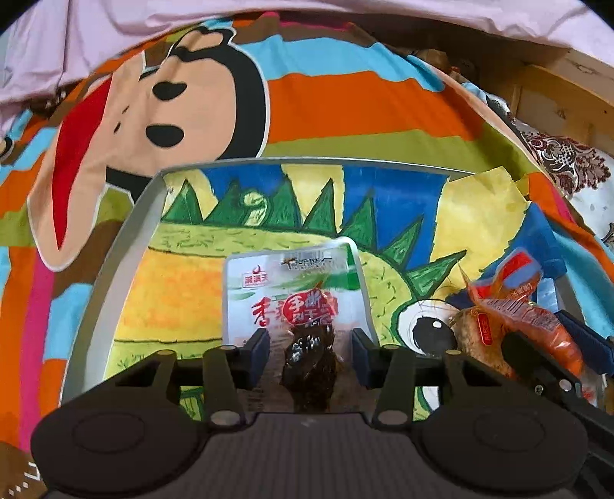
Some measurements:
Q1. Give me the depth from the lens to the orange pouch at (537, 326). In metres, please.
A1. approx. 0.120 metres

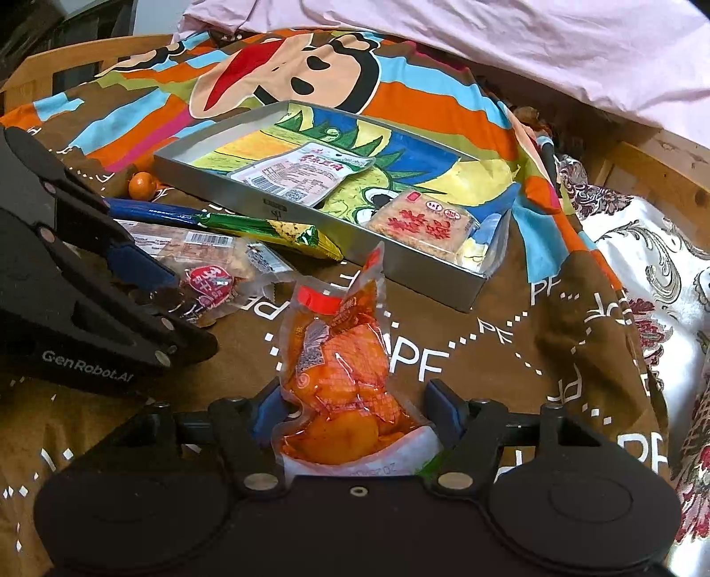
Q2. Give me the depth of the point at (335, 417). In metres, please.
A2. approx. 0.115 metres

